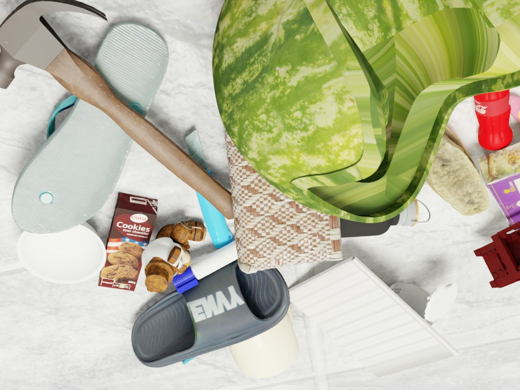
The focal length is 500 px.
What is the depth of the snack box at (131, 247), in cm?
66.0
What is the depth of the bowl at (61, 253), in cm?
64.5
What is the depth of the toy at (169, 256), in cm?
62.9
